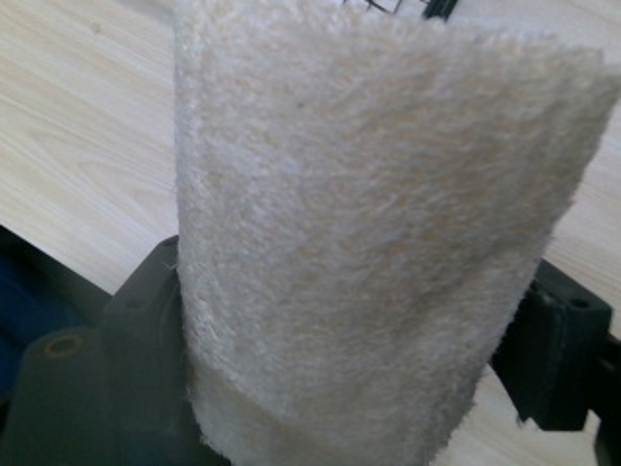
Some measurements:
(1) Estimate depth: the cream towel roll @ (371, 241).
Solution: Close to 5.3 cm.
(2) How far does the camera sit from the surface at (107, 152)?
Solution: It's about 25.7 cm away.
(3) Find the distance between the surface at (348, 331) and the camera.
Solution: 6.0 cm or so.
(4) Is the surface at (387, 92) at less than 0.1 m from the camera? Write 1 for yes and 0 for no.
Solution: 1
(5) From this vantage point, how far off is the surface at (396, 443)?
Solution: Estimated at 7.5 cm.
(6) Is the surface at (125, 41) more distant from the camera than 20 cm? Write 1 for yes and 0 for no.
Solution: 1
